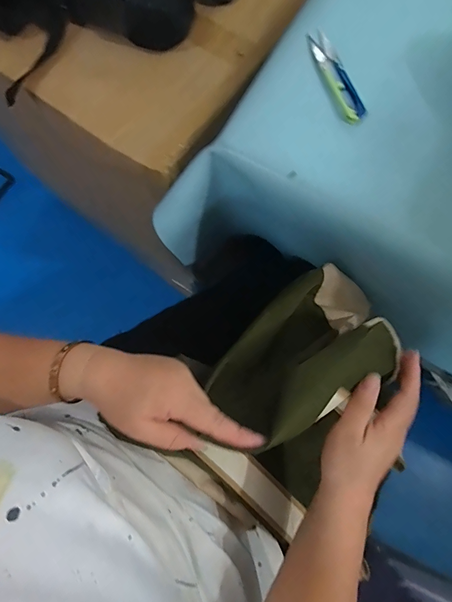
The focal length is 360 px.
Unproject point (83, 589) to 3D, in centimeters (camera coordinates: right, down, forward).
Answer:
(-8.1, 16.4, 20.6)

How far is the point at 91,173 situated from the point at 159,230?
10.98 inches

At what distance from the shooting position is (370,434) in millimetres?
314

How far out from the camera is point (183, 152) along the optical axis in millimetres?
433

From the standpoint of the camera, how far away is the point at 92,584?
21.0 cm

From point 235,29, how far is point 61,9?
0.716ft

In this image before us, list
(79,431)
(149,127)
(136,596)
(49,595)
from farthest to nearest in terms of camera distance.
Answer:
1. (149,127)
2. (79,431)
3. (136,596)
4. (49,595)

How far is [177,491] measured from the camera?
14.07 inches

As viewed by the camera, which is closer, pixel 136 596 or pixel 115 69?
pixel 136 596

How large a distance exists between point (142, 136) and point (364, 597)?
88.0 centimetres

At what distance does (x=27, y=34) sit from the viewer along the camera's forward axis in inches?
18.05

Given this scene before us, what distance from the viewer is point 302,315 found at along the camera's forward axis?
41.9cm

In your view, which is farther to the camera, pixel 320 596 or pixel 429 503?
pixel 429 503

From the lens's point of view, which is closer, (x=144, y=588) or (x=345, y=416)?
(x=144, y=588)

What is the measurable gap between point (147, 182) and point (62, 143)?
174 mm

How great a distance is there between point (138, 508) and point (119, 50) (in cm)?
52.6

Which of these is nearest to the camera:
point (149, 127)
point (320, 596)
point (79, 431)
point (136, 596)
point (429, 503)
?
point (136, 596)

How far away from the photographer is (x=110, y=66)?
46.3 centimetres

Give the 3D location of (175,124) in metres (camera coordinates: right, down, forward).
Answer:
(-0.061, -0.213, 0.439)

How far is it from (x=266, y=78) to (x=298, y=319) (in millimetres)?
265

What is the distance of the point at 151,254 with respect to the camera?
33.19 inches

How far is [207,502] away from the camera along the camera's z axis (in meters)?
0.37

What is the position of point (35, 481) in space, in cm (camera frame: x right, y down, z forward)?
(-11.6, 11.0, 22.2)
